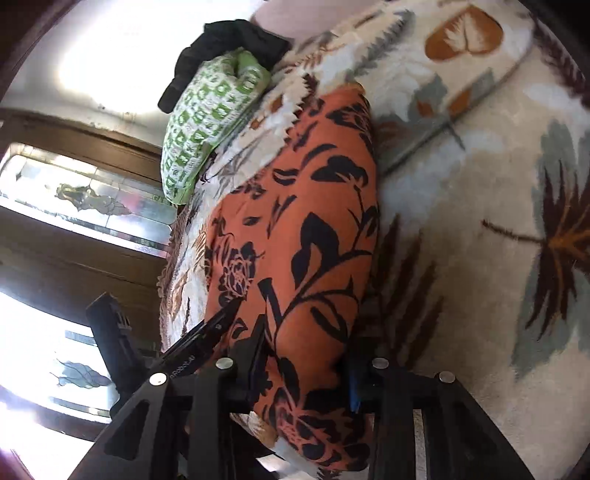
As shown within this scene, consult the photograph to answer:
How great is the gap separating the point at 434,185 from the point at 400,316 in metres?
0.091

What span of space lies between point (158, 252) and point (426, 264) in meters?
1.146

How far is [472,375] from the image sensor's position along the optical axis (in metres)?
0.081

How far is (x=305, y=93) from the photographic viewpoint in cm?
30.1

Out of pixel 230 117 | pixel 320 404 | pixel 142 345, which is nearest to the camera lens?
pixel 320 404

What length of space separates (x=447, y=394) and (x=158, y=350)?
1177 mm

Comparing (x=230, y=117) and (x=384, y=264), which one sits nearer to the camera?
(x=384, y=264)

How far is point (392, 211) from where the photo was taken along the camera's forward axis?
0.494ft

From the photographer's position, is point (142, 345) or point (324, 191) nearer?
point (324, 191)

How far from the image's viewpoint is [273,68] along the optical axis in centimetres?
40.1

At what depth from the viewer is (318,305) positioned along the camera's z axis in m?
0.093

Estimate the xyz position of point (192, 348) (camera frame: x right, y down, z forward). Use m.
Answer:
(-0.085, 0.069, 0.155)

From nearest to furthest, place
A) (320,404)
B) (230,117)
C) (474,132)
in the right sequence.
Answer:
(320,404)
(474,132)
(230,117)

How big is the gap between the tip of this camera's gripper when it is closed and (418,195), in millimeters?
115

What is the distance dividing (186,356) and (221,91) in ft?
1.668

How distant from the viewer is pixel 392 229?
147 mm

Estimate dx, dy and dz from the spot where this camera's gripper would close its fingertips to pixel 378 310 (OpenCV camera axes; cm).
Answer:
(4.9, -0.4, 0.7)

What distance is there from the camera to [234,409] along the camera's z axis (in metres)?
0.065

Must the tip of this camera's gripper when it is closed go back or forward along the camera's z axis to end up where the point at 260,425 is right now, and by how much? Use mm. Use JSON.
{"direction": "forward", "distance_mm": 77}

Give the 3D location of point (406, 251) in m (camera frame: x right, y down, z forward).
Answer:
(0.069, -0.006, 0.136)

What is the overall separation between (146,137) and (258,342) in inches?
53.51

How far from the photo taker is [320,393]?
0.087m

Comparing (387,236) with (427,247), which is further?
(387,236)

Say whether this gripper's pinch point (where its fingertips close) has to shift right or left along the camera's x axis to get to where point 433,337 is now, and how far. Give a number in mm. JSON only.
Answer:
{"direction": "right", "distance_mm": 74}

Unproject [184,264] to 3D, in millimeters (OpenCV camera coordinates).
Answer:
(-307, 13, 549)

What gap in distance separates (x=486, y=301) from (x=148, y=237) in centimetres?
121.3

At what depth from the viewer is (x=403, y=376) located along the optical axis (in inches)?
2.69
